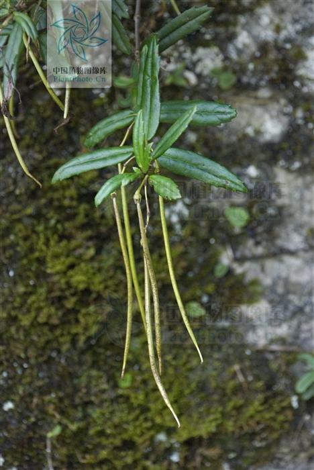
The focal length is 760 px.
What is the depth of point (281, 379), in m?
0.46
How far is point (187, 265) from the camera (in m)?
0.45
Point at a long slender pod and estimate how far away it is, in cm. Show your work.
Location: (130, 242)
Endpoints: (132, 123), (144, 326)
Size in the image = sqrt((144 - 132)**2 + (326 - 123)**2) = 203 px
Real size ~ 8.7 cm
Depth = focal length * real size / size in the image = 760 * 8.7 / 203 = 32.6 cm
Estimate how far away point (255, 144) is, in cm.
45.8
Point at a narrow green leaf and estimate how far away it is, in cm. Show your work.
Location: (149, 88)
Endpoints: (150, 38), (150, 139)
Size in the image = 139 - 38 = 101 px
Real size ~ 4.4 cm
Depth = focal length * real size / size in the image = 760 * 4.4 / 101 = 33.1 cm
